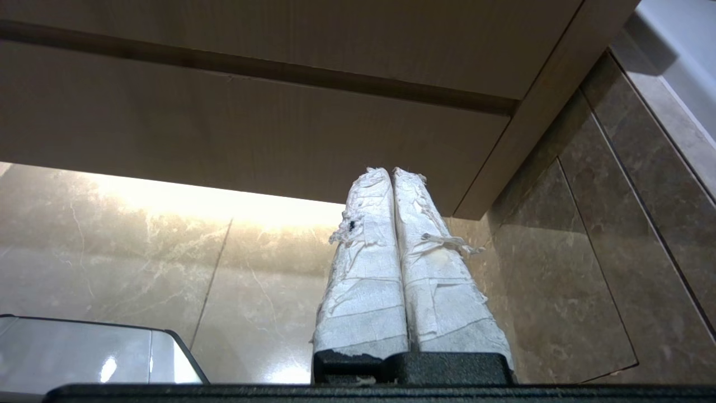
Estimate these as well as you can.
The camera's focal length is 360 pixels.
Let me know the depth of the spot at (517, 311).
About 62.3 cm
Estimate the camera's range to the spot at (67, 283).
About 78.6 cm
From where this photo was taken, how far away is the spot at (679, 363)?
About 33.8 cm
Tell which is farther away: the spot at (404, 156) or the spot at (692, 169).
The spot at (404, 156)
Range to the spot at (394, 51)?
About 47.9 cm
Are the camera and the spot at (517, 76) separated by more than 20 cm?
Yes
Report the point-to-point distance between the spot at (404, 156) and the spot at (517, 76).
About 21.6 cm
